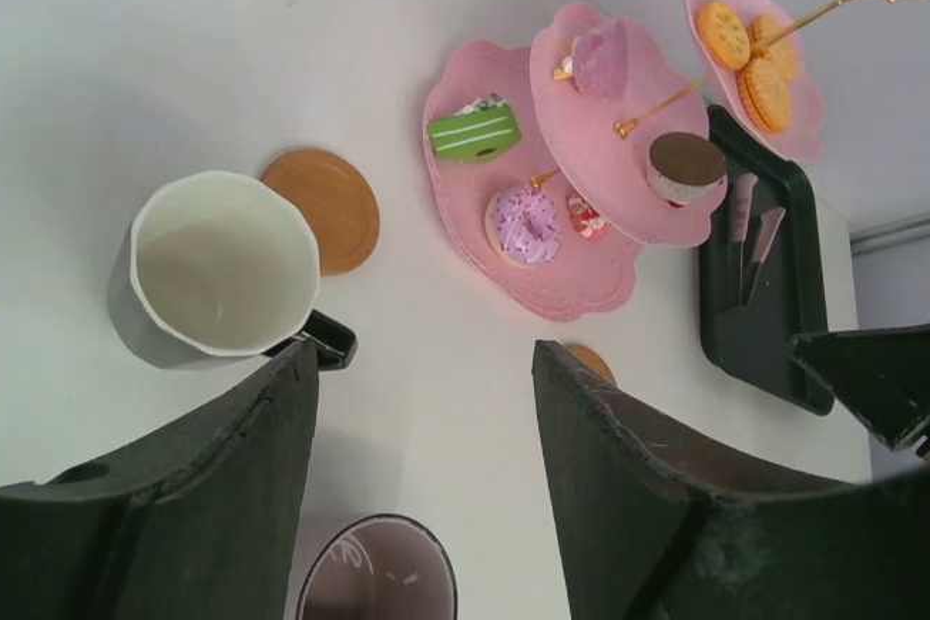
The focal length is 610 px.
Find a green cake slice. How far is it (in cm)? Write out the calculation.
Position in the image: (472, 136)
Endpoints: (433, 146), (519, 128)
Apparent size = sqrt((519 - 433)^2 + (146 - 128)^2) = 88 px
Actual size ≈ 7.1 cm
Distance from the camera = focal length * actual size / apparent size = 610 * 7.1 / 88 = 49.2 cm
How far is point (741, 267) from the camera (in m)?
0.69
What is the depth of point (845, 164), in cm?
83.3
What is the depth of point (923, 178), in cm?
82.2
